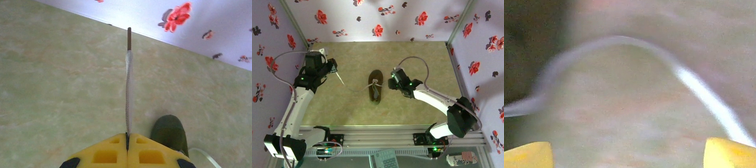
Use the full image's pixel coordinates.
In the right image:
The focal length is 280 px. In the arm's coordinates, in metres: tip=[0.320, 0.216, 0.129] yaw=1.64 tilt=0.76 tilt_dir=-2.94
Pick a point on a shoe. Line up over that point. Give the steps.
Shoe: at (510, 15)
Spot straight below the gripper: (649, 144)
Offset right in the picture ≈ -0.088 m
Offset up in the picture ≈ 0.086 m
Picture right, in the arm's axes = (cos(yaw), sin(yaw)) = (cos(1.64), sin(1.64)) = (-0.069, 0.998)
Picture up, in the arm's axes = (-sin(yaw), cos(yaw)) = (-0.998, -0.069)
Move = offset right · picture right + offset up · picture up = -0.088 · (-0.069, 0.998) + 0.086 · (-0.998, -0.069) = (-0.080, -0.094) m
New position = tip + move = (0.320, 0.216) + (-0.080, -0.094) = (0.240, 0.122) m
Distance to move = √((-0.080)² + (-0.094)²) = 0.123 m
Already lined up (within 0.02 m)? 0.123 ≥ 0.02, so no
